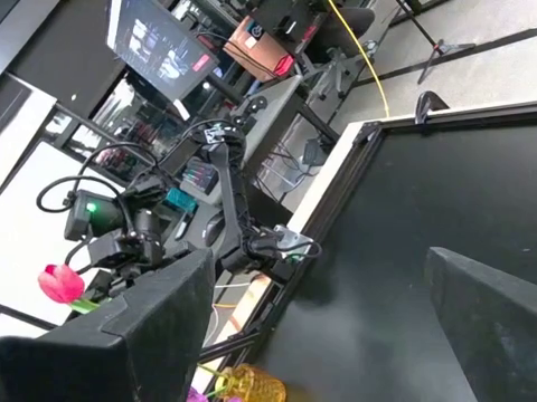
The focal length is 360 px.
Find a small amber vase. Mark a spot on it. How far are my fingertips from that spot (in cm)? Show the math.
Where the fingertips would meet: pixel (328, 262), depth ≈ 10.9 cm
Small amber vase: pixel (250, 385), depth ≈ 56.0 cm
Forward = object depth - fingertip depth = 56.0 - 10.9 = 45.1 cm
Right of the fingertips ≈ -7.8 cm
Down from the fingertips ≈ 26.9 cm
Straight-line distance = √(forward² + right² + down²) = √(45.1² + (-7.8)² + 26.9²) = 53.1 cm
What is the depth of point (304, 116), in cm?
281.7
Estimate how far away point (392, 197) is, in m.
0.664
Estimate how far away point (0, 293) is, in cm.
282.4
